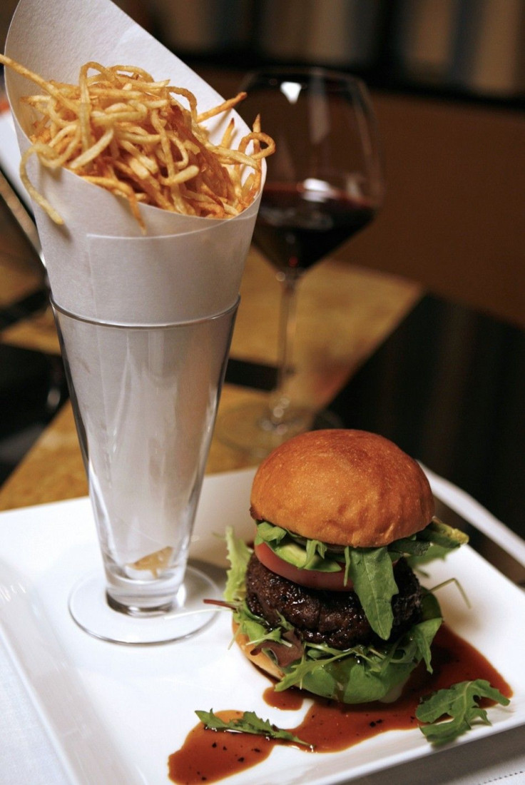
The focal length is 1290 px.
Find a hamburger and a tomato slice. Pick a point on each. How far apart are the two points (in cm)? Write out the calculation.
Hamburger: pixel (337, 566), depth ≈ 61.6 cm
Tomato slice: pixel (302, 574), depth ≈ 63.1 cm
Offset across the image ≈ 1.7 cm
Depth offset = 63.1 − 61.6 = 1.5 cm
Straight-line distance = √(offset across the image² + depth offset²) = √(1.7² + 1.5²) = 2.3 cm
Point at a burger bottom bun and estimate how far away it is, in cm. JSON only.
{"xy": [347, 699], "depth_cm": 60.7}
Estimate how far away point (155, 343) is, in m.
0.592
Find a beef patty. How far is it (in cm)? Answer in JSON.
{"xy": [329, 606], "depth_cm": 62.9}
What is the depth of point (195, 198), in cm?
57.0
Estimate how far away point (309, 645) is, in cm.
62.5
